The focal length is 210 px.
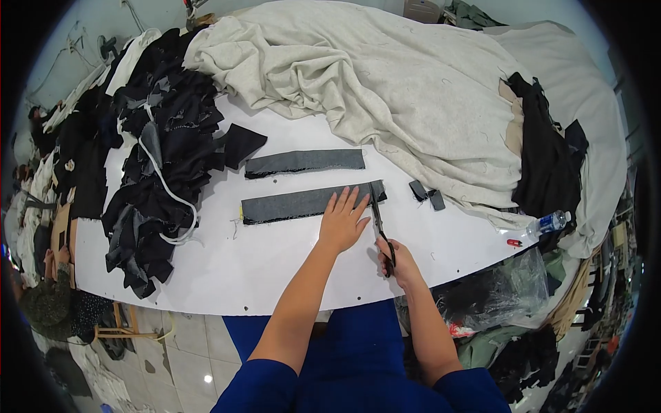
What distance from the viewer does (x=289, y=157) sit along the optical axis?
532mm

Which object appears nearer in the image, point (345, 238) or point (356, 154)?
point (345, 238)

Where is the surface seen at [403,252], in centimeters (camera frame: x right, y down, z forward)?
(16.2, 9.7, 42.4)

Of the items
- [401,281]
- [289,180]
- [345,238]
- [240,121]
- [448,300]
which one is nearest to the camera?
[401,281]

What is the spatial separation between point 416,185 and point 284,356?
51.2 cm

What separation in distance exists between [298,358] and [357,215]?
33.9 centimetres

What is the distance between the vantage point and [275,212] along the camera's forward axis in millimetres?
491

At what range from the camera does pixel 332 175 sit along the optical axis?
0.534 metres

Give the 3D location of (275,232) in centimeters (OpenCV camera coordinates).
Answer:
(-12.1, 5.9, 49.1)

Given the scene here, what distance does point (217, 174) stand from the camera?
0.524m

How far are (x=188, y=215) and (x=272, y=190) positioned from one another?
224 millimetres

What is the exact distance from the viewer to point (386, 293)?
46.5 centimetres

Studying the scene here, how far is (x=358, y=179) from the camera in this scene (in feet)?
1.762

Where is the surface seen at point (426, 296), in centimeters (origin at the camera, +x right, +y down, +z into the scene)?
(19.6, 17.5, 35.9)

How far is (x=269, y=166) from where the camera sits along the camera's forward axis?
526mm

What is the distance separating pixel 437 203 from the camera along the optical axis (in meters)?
0.532

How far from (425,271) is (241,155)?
571 millimetres

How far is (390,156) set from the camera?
0.559m

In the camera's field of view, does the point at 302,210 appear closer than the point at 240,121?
Yes

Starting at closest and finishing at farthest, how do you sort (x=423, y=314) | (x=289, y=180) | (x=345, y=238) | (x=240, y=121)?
(x=423, y=314), (x=345, y=238), (x=289, y=180), (x=240, y=121)

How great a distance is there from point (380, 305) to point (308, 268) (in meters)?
0.278

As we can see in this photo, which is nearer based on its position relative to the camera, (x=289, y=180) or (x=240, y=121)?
(x=289, y=180)

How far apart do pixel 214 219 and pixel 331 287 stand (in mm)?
335
